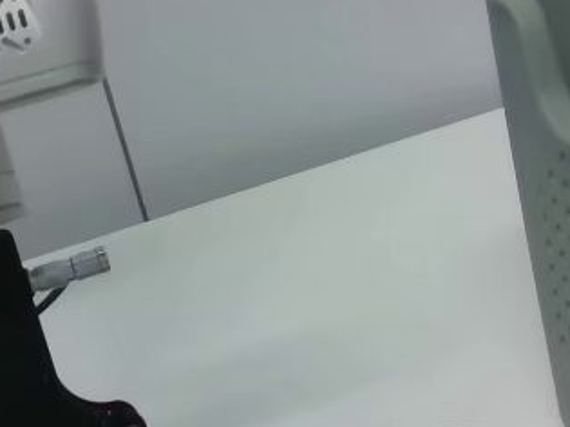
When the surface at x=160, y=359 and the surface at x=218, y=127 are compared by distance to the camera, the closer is the surface at x=160, y=359.
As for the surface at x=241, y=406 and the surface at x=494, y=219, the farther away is the surface at x=494, y=219.
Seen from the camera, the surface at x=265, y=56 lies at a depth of 771 mm.
